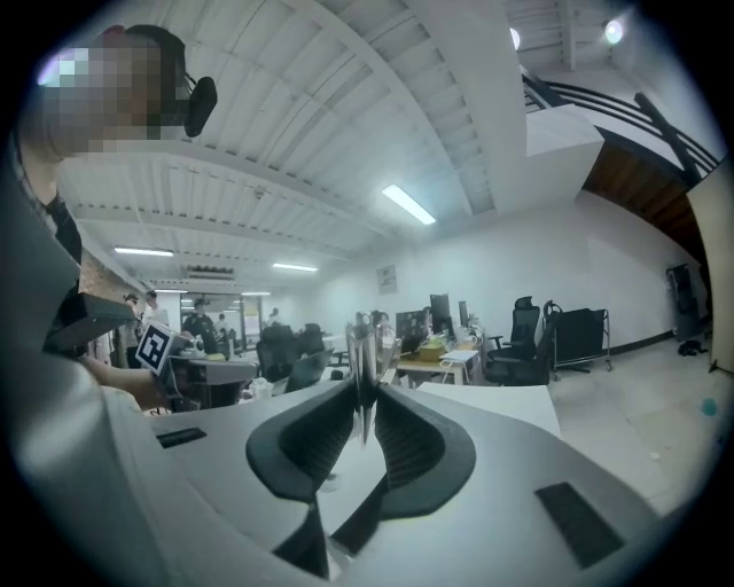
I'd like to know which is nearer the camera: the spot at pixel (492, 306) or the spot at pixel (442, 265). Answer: Between the spot at pixel (442, 265) and the spot at pixel (492, 306), the nearer to the camera turns out to be the spot at pixel (492, 306).
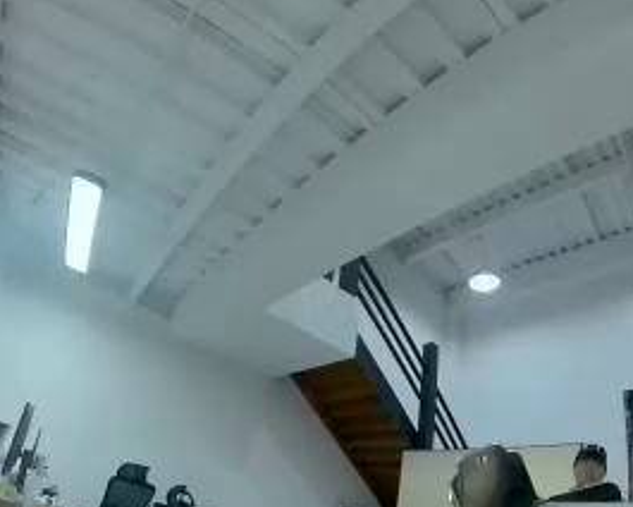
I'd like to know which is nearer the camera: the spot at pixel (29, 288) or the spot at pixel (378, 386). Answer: Between the spot at pixel (378, 386) and the spot at pixel (29, 288), the nearer to the camera turns out to be the spot at pixel (29, 288).
